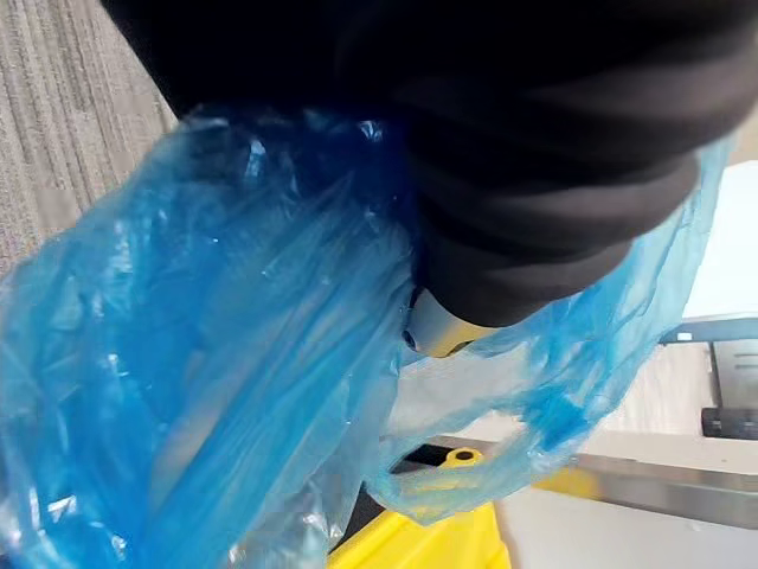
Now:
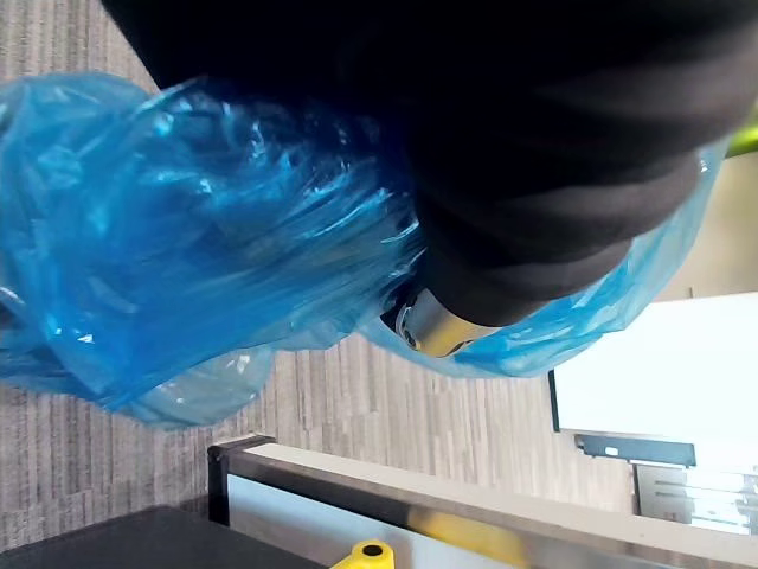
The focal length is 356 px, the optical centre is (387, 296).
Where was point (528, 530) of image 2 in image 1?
[605, 467]
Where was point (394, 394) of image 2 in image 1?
hidden
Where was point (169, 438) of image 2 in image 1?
hidden
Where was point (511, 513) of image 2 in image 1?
[586, 453]
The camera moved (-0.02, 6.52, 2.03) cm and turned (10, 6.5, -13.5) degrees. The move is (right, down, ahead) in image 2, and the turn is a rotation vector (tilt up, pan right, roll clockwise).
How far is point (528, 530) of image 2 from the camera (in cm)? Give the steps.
Match in image 1: (605, 467)
Lens distortion: small
Without the rotation = (605, 467) rotated by (-10, -6.5, 13.5) degrees = (520, 584)
Disparity in y = 584 - 530 = 54 px
Pixels from centre = 584 - 296 = 288 px
Depth = (focal length * move down - pixels from centre * move ahead) / disparity = (356 * 6.52 - 288 * 2.03) / 54 = (2321.12 - 584.64) / 54 = 1736.48 / 54 = 32.2 cm
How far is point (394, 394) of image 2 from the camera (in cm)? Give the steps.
Match in image 1: hidden, so can't triangulate
Depth by eye ~ 98.9 cm
